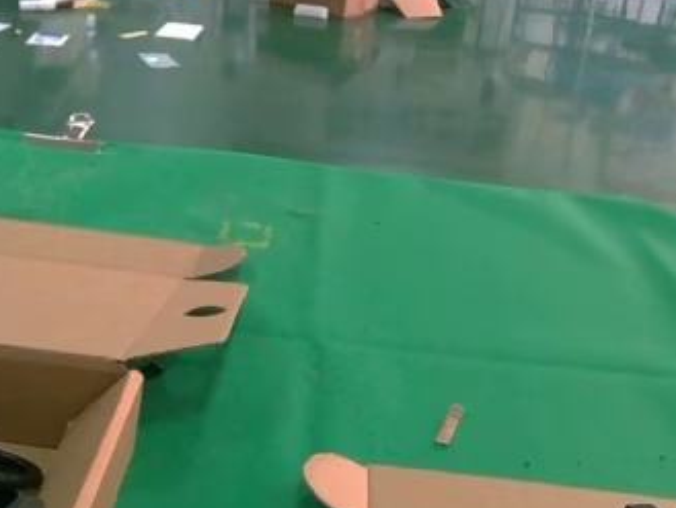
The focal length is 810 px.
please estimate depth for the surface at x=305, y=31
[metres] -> 3.869
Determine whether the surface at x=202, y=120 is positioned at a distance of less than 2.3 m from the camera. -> no
